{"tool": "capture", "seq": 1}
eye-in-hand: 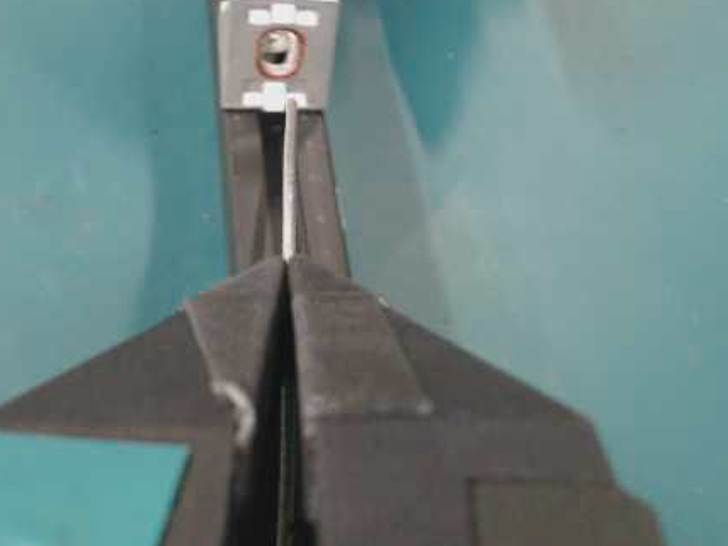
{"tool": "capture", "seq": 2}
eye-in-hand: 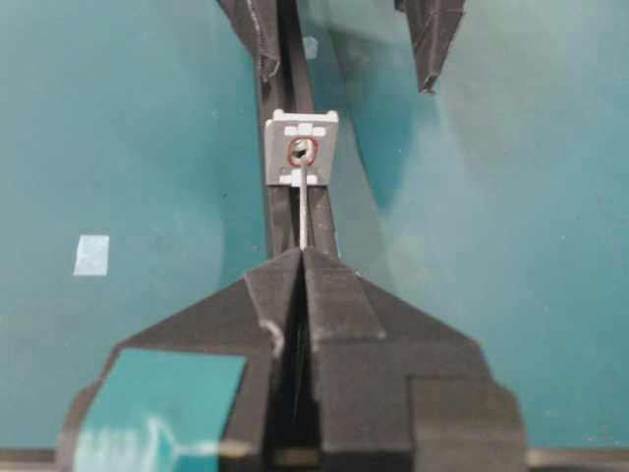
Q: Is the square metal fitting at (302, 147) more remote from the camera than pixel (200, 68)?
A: No
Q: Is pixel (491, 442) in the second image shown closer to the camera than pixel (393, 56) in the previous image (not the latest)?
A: Yes
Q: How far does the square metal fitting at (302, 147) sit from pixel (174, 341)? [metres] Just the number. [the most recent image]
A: 0.11
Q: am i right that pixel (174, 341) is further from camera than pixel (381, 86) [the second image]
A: No
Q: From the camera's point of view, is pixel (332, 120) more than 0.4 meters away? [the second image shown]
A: No
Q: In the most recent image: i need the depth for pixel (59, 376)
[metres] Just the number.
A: 0.20
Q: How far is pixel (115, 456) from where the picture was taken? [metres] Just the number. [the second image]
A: 0.08
